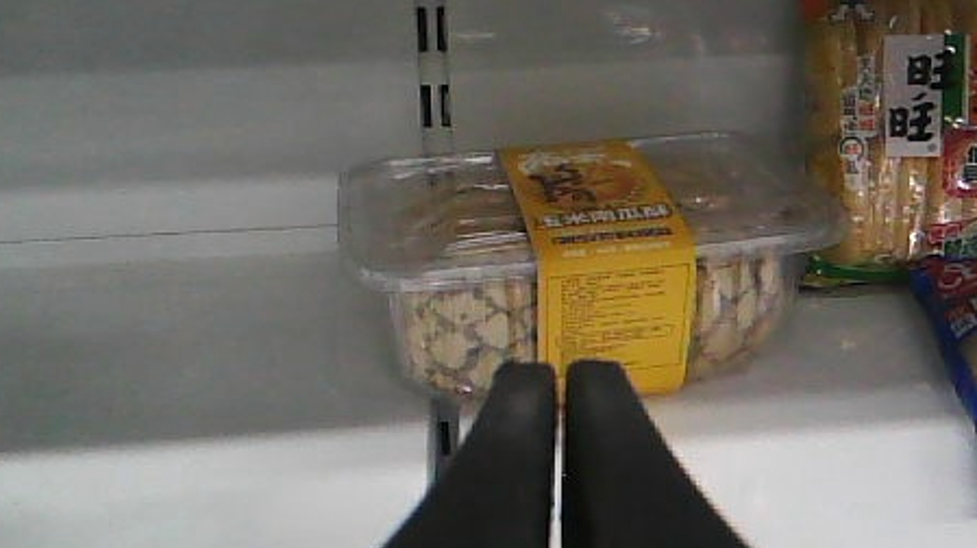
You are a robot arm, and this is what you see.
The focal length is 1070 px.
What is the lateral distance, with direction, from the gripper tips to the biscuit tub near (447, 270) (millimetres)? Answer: Left: 48 mm.
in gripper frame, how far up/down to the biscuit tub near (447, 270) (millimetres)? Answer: Down: 142 mm.
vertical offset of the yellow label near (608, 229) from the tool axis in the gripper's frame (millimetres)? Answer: Down: 136 mm.
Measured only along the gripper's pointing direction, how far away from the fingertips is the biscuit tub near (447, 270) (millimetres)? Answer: Roughly 328 mm.
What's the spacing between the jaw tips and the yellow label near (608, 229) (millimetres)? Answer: Roughly 383 mm.
